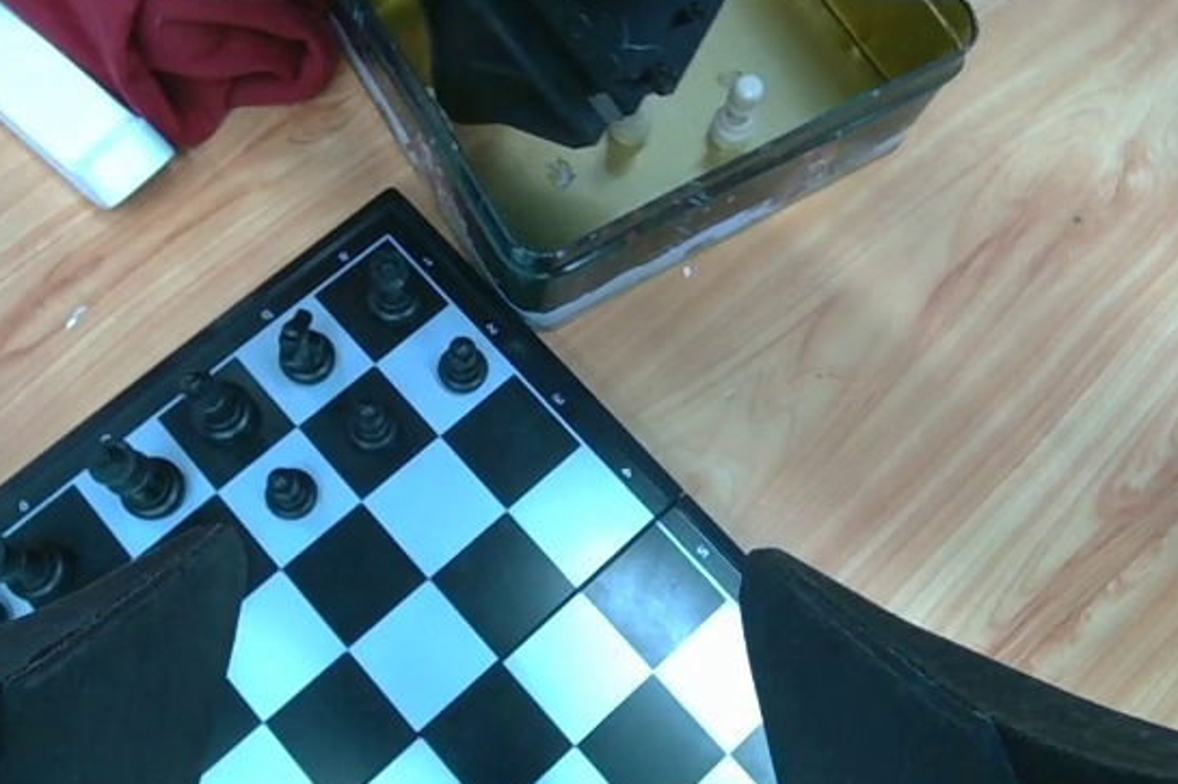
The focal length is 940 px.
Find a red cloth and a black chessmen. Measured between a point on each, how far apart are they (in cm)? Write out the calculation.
Red cloth: pixel (180, 1), depth ≈ 28.7 cm
Black chessmen: pixel (141, 478), depth ≈ 27.7 cm
Gap in the image plane ≈ 14.8 cm
Depth gap = 28.7 - 27.7 = 1.0 cm
Distance = sqrt(gap in the image plane^2 + depth gap^2) = sqrt(14.8^2 + 1.0^2) = 14.8 cm
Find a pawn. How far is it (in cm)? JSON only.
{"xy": [288, 482], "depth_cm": 27.7}
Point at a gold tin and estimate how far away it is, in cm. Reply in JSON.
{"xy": [541, 212], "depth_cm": 32.8}
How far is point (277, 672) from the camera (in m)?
0.272
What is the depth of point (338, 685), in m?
0.272
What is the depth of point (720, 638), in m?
0.278
